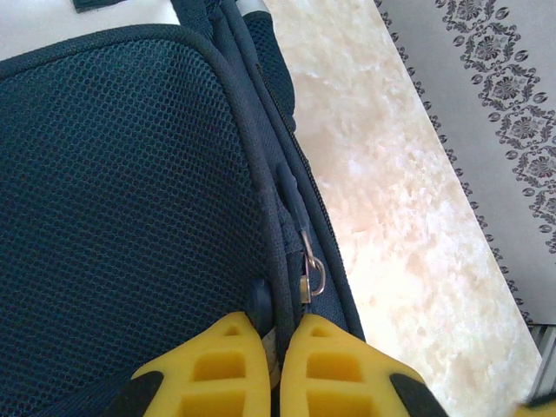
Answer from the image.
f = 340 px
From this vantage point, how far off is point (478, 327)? 0.423 metres.
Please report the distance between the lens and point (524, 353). 0.470 metres.
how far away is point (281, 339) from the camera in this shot 0.078 metres.
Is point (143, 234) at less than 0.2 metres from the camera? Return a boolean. True
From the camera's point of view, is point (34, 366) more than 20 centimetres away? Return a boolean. False
